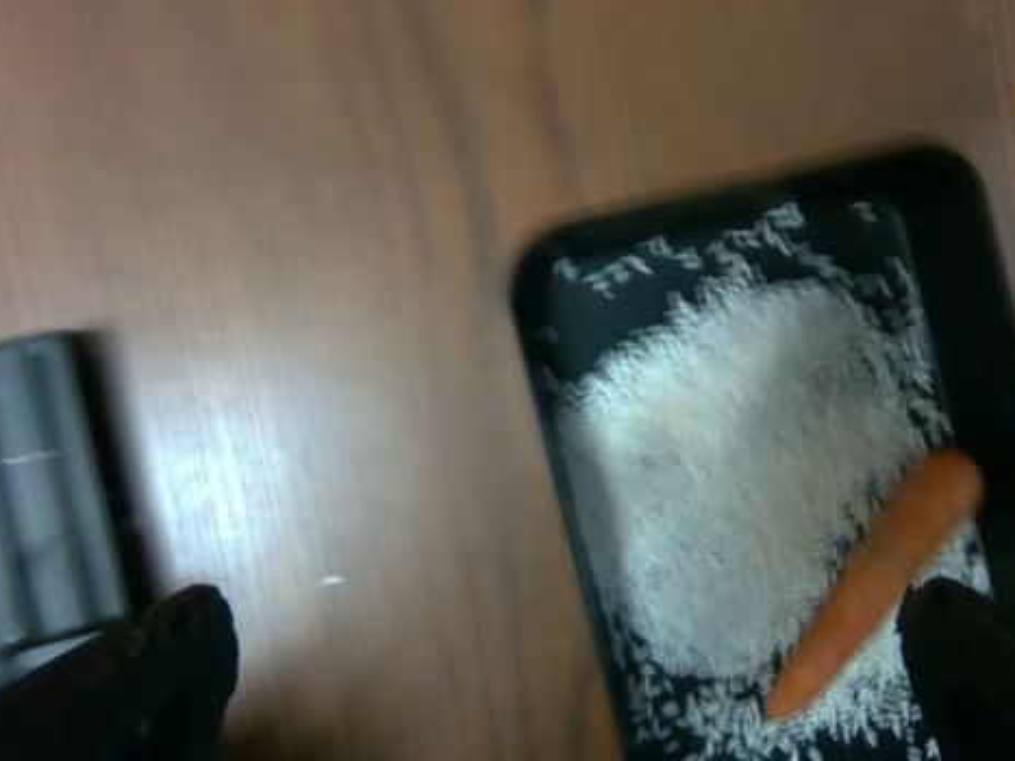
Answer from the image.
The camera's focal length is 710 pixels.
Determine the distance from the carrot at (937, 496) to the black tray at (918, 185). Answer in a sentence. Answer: A straight line from the carrot at (937, 496) to the black tray at (918, 185) would be 12.6 centimetres long.
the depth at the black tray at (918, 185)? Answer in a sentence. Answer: The distance from the camera to the black tray at (918, 185) comes out to 28.7 centimetres.
